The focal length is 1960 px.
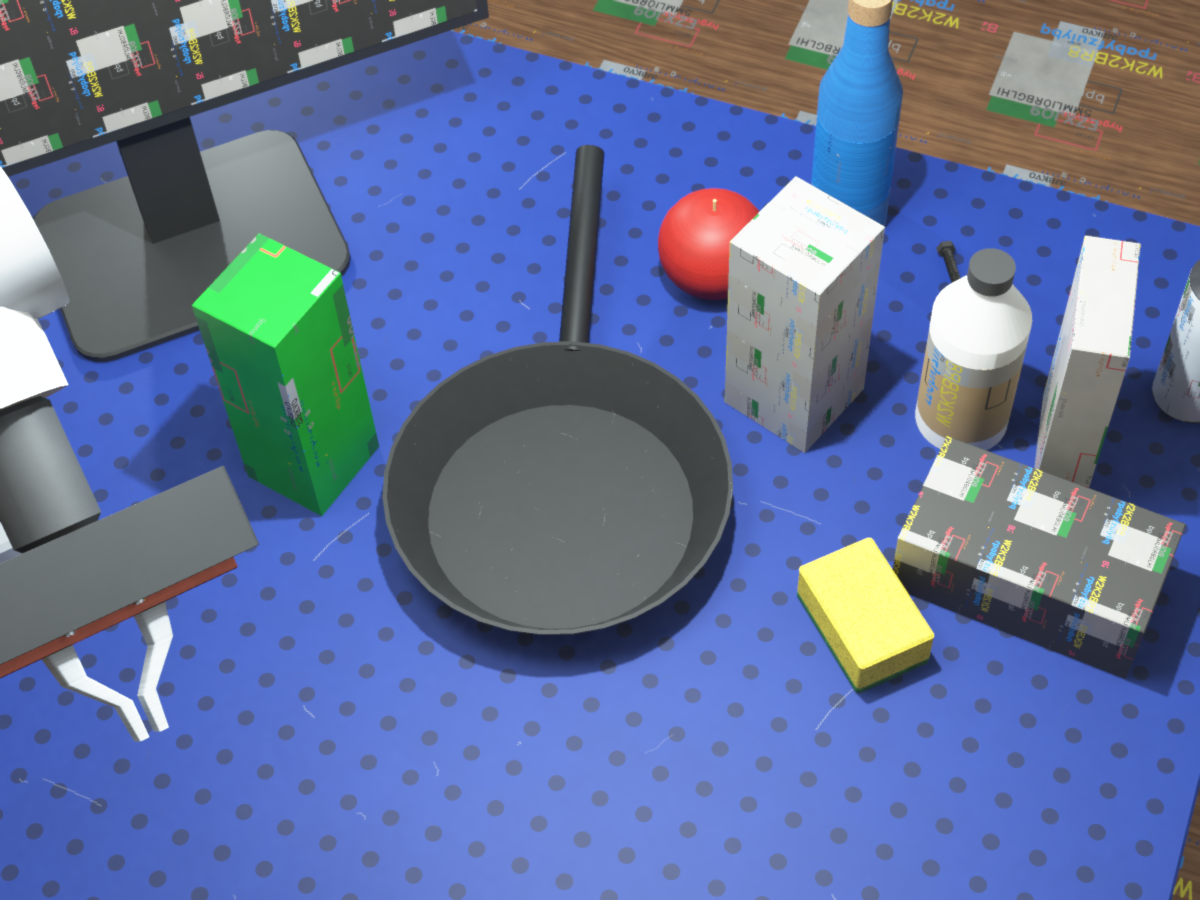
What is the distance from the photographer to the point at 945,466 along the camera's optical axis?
51.65 inches

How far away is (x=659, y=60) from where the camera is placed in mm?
2518

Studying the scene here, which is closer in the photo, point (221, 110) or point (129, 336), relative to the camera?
point (129, 336)

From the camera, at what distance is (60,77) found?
134.5 centimetres

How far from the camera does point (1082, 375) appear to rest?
124.1 centimetres

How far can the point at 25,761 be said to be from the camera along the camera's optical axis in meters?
1.282

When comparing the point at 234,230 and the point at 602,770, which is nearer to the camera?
the point at 602,770

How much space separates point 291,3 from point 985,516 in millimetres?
599

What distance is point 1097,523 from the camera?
1.283m

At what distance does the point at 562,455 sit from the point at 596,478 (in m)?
0.032

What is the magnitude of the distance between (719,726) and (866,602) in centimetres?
12.6

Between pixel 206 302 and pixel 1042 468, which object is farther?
pixel 1042 468

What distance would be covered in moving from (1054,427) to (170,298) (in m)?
0.664

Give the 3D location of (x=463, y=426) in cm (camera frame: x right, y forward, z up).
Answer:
(-9.8, 140.6, 1.7)

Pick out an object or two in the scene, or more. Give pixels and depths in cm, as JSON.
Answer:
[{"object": "box", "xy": [289, 372], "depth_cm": 125.0}]

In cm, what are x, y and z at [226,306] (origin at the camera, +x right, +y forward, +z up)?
(-23.6, 123.9, 9.1)

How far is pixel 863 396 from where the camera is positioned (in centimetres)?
142.6

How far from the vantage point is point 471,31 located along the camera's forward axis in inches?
100.77
